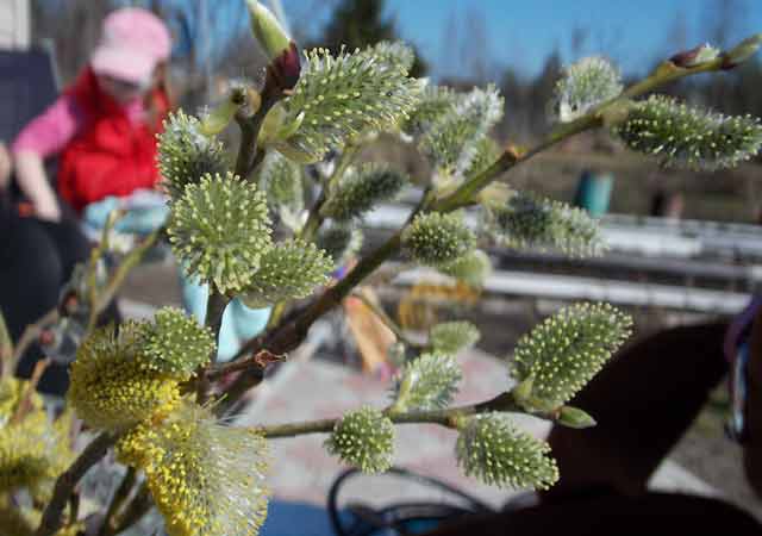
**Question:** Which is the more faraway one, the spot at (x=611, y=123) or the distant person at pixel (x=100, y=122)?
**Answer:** the distant person at pixel (x=100, y=122)

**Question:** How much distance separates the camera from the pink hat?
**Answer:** roughly 9 ft

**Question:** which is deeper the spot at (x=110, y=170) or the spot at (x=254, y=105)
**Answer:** the spot at (x=110, y=170)

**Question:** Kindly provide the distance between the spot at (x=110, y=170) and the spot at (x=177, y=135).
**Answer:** roughly 6 ft

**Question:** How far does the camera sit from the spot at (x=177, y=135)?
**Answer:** roughly 3 ft

